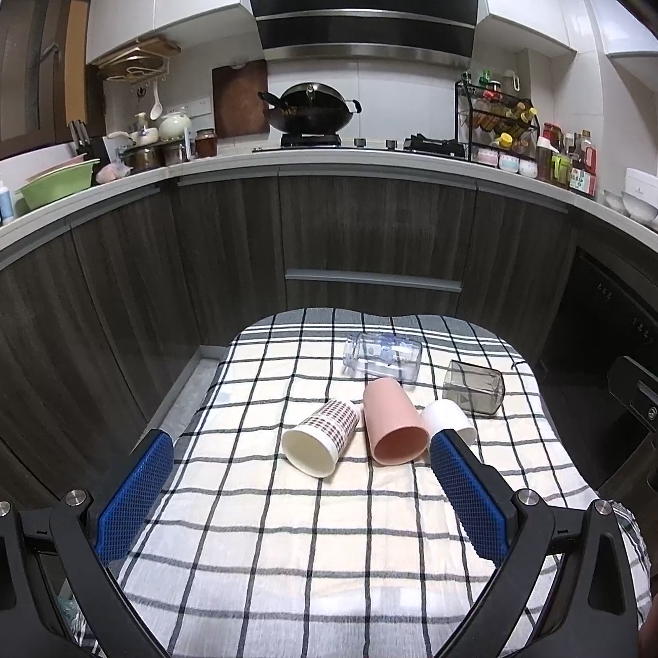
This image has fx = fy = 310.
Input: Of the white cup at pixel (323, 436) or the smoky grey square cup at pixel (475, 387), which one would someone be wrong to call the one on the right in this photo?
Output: The white cup.
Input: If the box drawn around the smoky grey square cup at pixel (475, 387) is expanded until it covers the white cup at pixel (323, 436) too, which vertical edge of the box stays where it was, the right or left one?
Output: Right.
